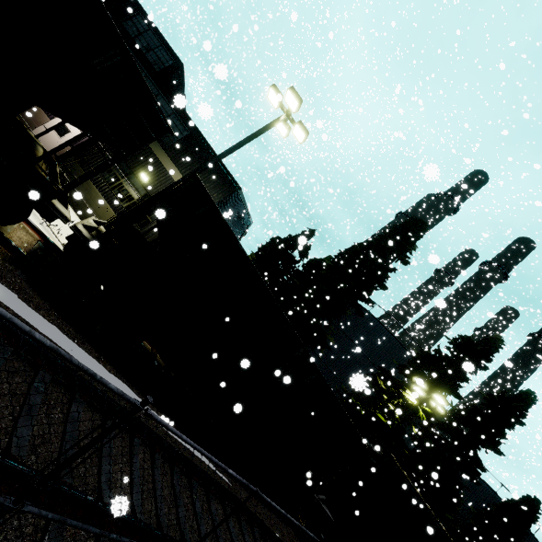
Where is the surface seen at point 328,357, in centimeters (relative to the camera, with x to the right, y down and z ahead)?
(498, 745, 2524)

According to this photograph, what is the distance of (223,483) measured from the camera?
27.9ft

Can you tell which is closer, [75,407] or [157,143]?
[75,407]

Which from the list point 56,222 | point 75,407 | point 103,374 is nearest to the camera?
point 75,407

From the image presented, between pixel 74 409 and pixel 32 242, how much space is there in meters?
5.27

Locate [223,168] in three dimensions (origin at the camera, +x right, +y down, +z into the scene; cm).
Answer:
(-264, -561, 1633)

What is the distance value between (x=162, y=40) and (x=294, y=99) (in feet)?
47.7

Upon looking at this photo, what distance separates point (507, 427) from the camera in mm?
19916

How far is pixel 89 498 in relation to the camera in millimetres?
3521

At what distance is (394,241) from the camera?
22558 millimetres

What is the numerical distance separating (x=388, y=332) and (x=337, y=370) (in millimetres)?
5623

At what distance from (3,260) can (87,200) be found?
10.4 metres

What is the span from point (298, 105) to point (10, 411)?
39.2 ft

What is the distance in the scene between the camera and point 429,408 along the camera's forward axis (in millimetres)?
18352

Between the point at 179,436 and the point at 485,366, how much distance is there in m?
22.4

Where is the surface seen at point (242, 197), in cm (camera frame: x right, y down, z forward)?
(-175, -447, 1802)

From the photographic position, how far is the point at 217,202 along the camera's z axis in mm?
16226

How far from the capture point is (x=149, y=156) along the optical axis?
1572 cm

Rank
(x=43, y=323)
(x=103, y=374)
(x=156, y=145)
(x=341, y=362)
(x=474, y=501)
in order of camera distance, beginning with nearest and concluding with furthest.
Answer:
(x=43, y=323)
(x=103, y=374)
(x=156, y=145)
(x=341, y=362)
(x=474, y=501)

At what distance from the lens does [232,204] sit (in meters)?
18.6

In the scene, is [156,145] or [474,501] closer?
[156,145]

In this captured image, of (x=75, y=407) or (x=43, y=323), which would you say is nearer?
(x=75, y=407)

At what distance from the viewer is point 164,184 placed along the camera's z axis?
15703 millimetres
